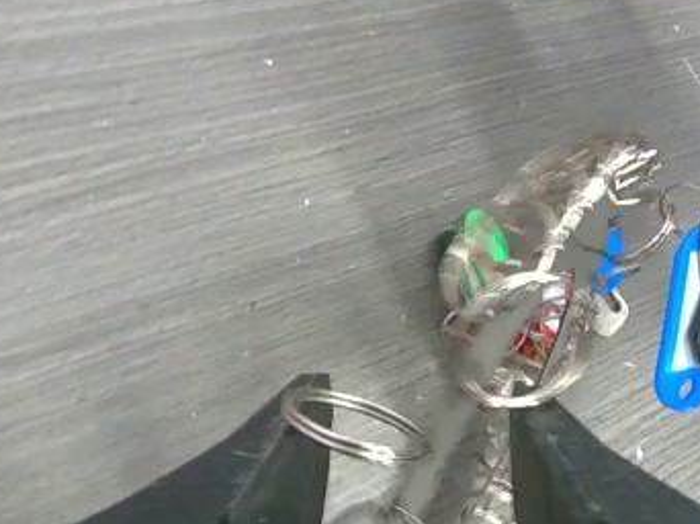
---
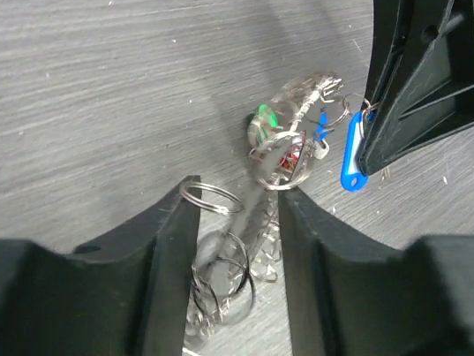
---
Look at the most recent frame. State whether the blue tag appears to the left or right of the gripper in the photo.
right
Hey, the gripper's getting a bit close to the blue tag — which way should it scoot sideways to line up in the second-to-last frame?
right
